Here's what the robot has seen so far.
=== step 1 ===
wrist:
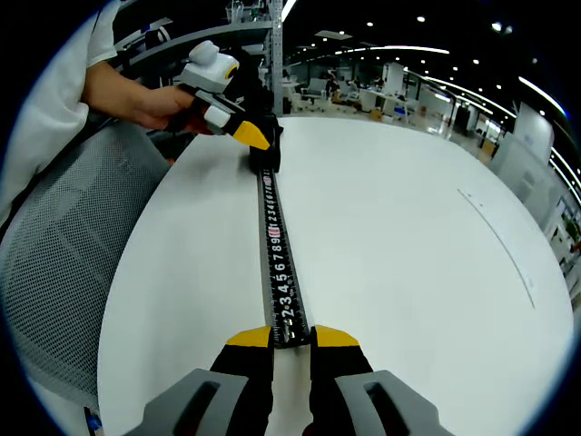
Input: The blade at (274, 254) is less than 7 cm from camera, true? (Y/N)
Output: N.
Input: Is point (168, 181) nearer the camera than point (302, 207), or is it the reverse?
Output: point (302, 207)
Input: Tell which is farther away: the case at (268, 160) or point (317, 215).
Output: case at (268, 160)
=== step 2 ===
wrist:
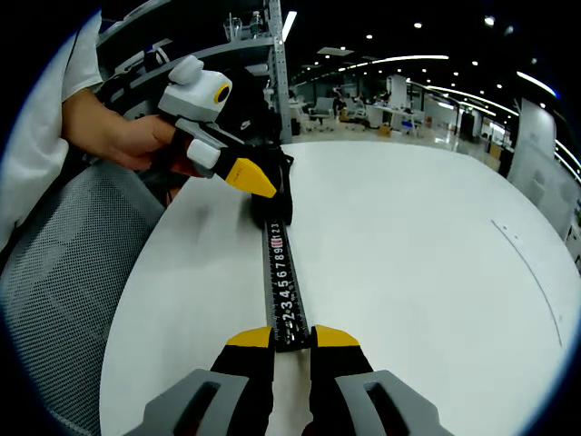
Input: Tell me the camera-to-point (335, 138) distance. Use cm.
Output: 326.1
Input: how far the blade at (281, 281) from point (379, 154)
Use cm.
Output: 45.1
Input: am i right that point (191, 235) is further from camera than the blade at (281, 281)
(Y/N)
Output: Y.
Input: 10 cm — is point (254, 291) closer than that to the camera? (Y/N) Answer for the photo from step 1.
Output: N.
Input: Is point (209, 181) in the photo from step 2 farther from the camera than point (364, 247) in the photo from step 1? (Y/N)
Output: Y.
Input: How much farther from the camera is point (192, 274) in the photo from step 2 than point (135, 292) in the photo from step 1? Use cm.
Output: 5.1
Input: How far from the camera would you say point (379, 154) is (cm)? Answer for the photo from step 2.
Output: 44.1
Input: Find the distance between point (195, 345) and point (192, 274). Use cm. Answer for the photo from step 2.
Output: 8.3
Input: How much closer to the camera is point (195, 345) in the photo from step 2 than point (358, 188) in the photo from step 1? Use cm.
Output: 13.4
